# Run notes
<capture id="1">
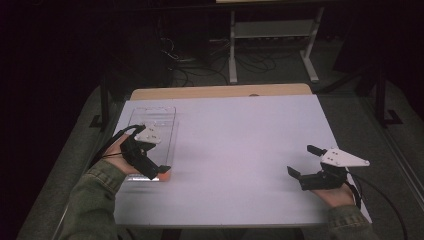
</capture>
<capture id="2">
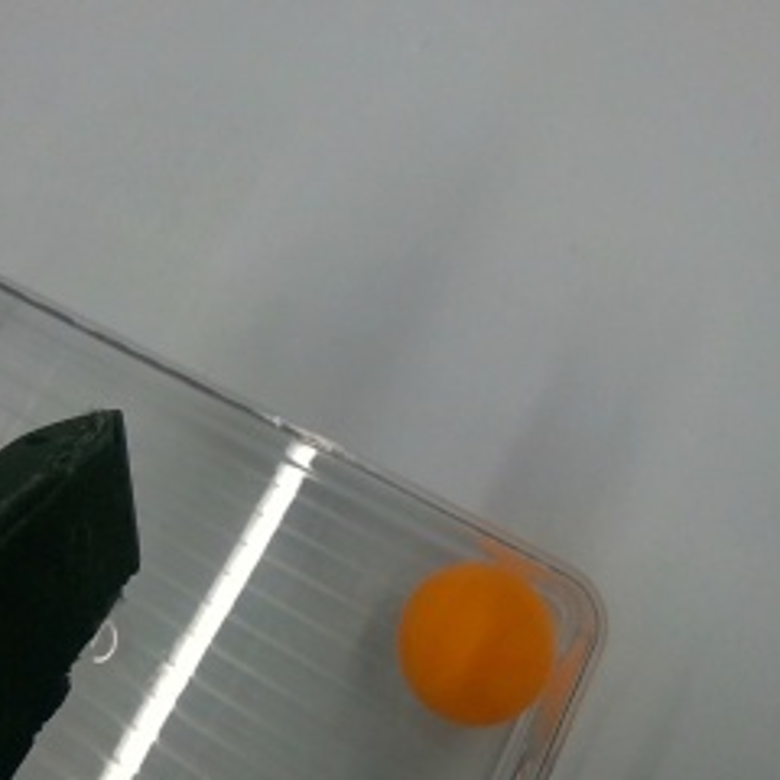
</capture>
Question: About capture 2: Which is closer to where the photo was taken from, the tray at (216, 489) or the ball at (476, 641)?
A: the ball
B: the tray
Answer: A: the ball

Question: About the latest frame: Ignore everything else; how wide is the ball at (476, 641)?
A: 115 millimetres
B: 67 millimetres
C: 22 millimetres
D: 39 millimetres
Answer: D: 39 millimetres

